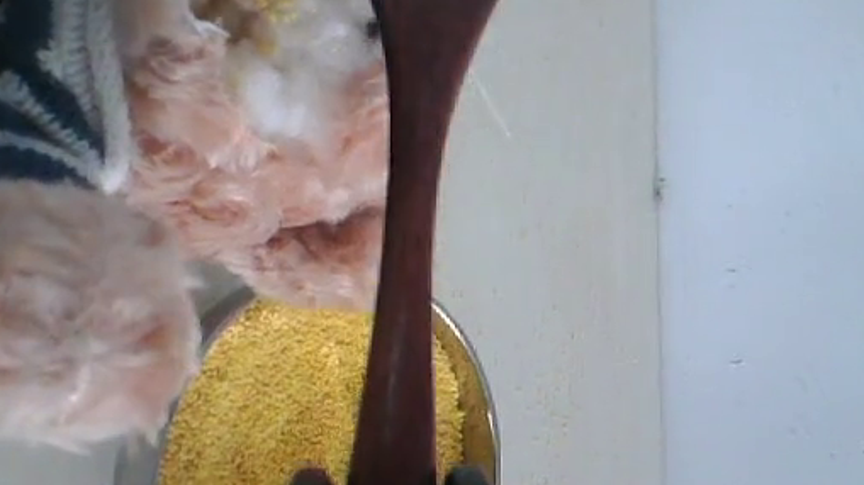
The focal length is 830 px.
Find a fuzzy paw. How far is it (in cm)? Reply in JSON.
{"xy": [34, 316], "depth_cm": 12.1}
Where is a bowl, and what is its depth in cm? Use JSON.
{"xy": [141, 457], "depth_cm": 23.2}
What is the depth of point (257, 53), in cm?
17.8
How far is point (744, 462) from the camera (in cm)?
47.2
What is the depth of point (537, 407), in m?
0.43
